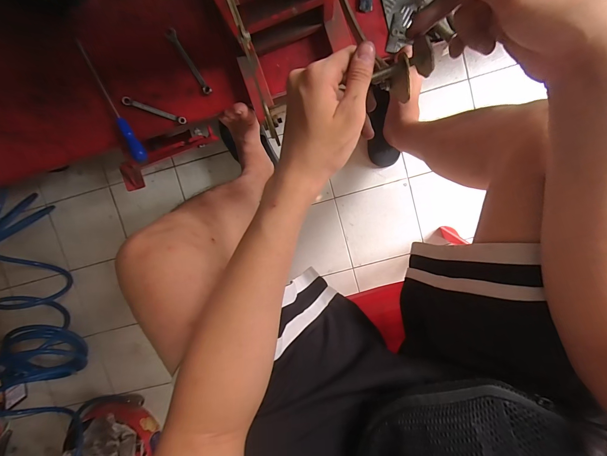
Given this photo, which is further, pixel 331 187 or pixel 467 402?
pixel 331 187

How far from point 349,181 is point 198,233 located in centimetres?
51.7

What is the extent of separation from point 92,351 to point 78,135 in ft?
1.974

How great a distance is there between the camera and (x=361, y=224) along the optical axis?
80.6cm

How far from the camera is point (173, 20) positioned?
0.591m

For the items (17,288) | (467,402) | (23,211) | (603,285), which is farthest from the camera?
(17,288)

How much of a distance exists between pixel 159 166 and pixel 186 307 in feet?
2.021

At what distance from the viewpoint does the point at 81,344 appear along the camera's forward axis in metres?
0.815

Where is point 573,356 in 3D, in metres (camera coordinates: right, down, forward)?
(0.237, 0.113, 0.262)

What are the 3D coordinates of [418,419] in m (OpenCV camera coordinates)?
(0.107, 0.179, 0.279)

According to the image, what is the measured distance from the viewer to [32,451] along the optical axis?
85.5cm

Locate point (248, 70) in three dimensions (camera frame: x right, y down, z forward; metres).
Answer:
(-0.103, -0.296, 0.561)

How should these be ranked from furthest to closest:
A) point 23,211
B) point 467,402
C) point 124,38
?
point 23,211 > point 124,38 > point 467,402

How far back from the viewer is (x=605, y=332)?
232 mm

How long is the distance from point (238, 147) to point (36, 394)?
92.7cm

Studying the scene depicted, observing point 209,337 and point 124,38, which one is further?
point 124,38

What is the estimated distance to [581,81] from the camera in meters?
0.206

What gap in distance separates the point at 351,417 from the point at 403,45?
0.625m

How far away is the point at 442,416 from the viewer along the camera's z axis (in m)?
0.270

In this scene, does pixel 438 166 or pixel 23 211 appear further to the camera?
pixel 23 211

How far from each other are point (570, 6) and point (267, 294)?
288 millimetres

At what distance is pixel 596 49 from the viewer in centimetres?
19.2

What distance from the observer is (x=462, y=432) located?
25.7 cm
